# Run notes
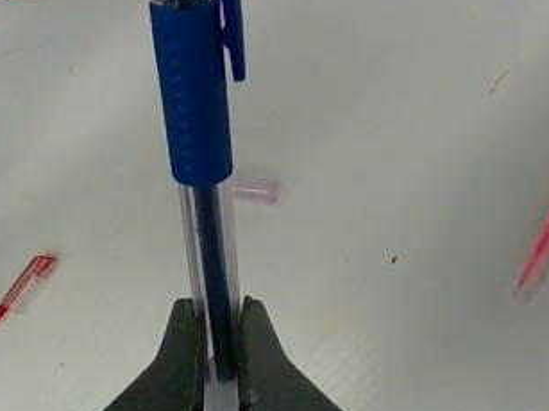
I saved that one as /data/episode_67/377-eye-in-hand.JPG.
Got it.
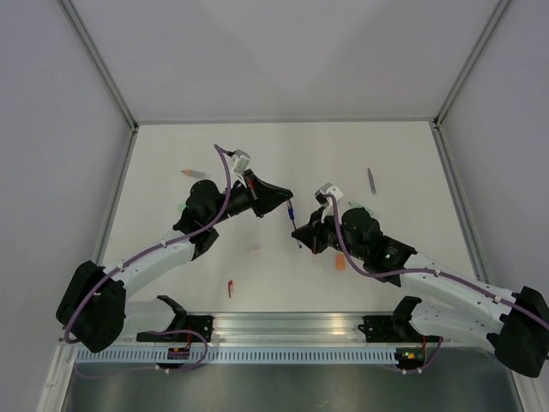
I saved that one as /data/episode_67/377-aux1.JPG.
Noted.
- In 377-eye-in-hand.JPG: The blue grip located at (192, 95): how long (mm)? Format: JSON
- {"result_mm": 27}
